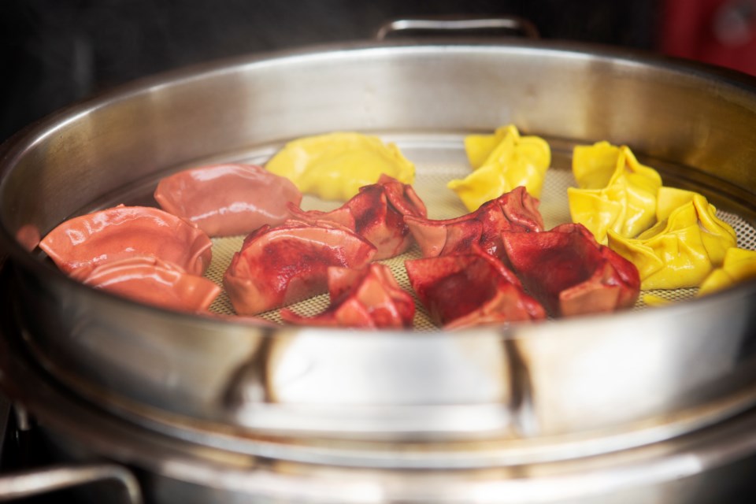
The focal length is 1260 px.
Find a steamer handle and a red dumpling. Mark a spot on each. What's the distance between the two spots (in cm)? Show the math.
Steamer handle: pixel (459, 25), depth ≈ 77.3 cm
Red dumpling: pixel (127, 239), depth ≈ 64.1 cm
Gap in the image plane ≈ 22.1 cm
Depth gap = 77.3 - 64.1 = 13.2 cm
Straight-line distance = √(gap in the image plane² + depth gap²) = √(22.1² + 13.2²) = 25.7 cm
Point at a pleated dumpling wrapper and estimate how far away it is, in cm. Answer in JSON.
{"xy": [339, 164], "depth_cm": 72.3}
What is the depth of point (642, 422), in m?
0.52
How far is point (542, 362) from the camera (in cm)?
49.9
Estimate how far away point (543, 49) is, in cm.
74.3
